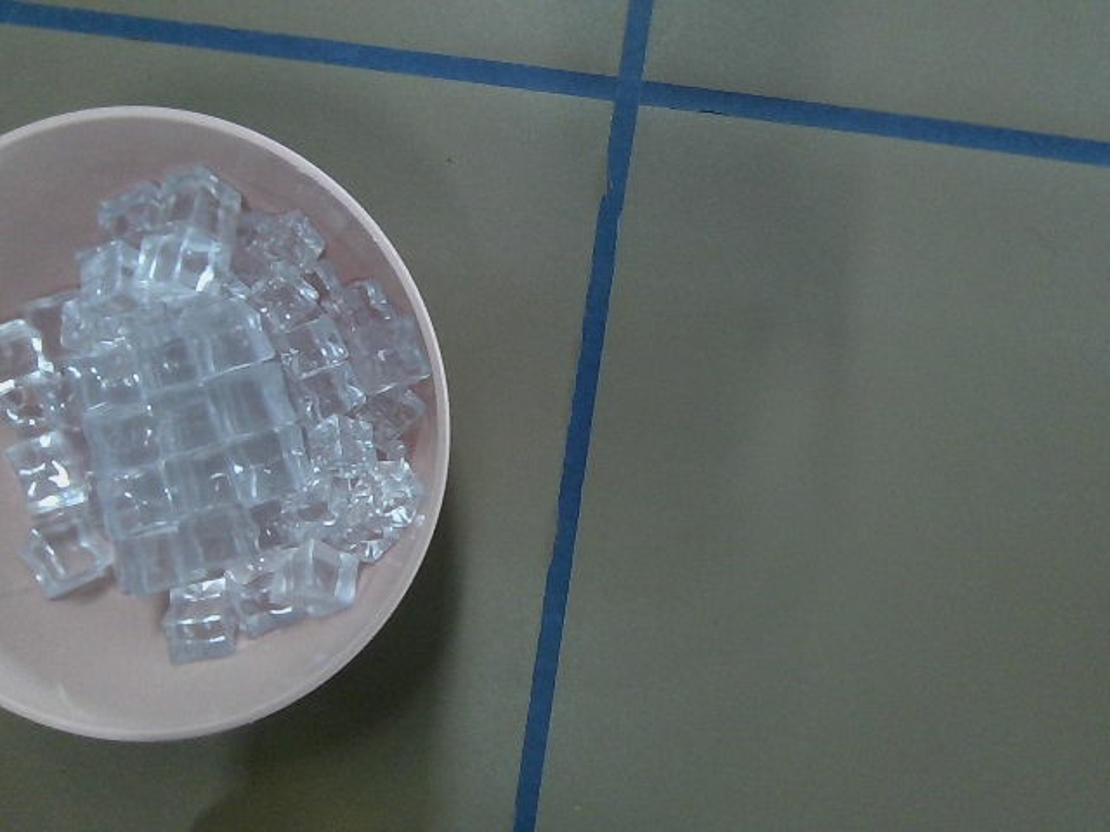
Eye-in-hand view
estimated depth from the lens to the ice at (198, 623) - 30 centimeters
